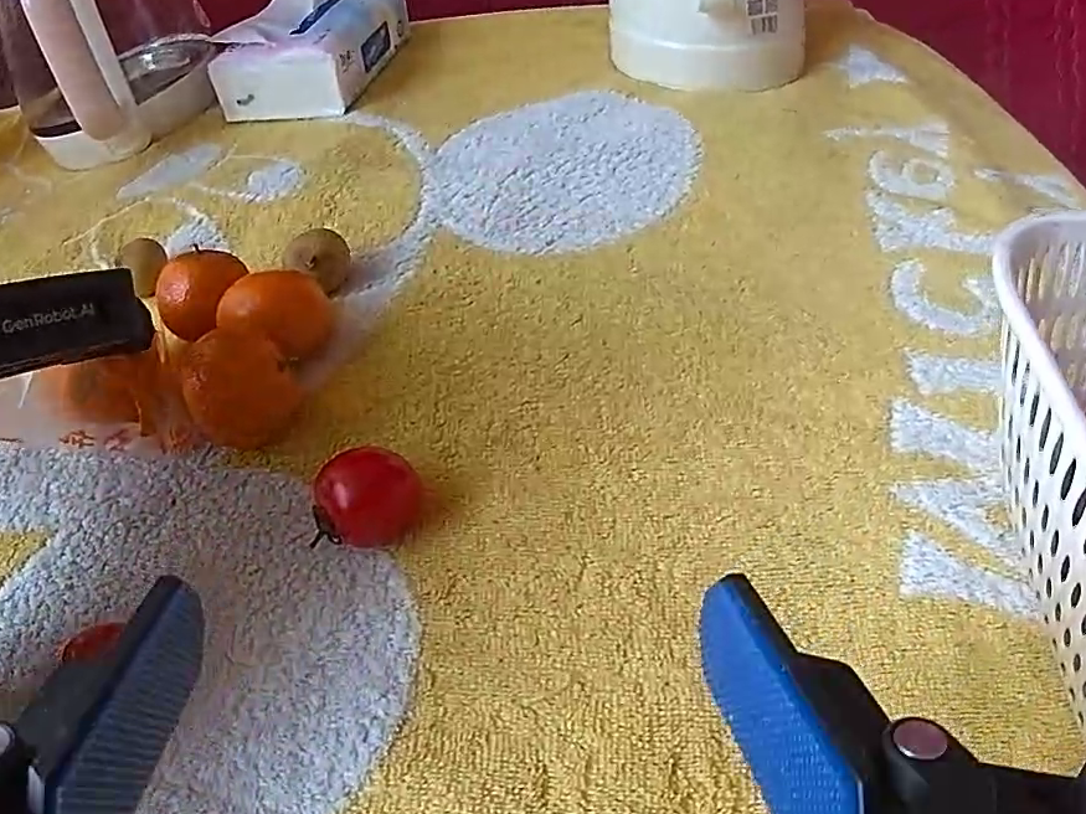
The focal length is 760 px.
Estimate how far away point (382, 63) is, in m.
0.48
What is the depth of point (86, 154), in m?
0.47
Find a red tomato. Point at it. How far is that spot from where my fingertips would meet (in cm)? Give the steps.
Where the fingertips would meet: at (450, 597), depth: about 12.9 cm
Red tomato: at (367, 496), depth: about 20.1 cm
Forward = object depth - fingertip depth = 20.1 - 12.9 = 7.2 cm
Right of the fingertips: about -2.1 cm
Down from the fingertips: about -0.7 cm
Straight-line distance = sqrt(forward^2 + right^2 + down^2) = sqrt(7.2^2 + (-2.1)^2 + (-0.7)^2) = 7.5 cm
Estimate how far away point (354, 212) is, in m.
0.34
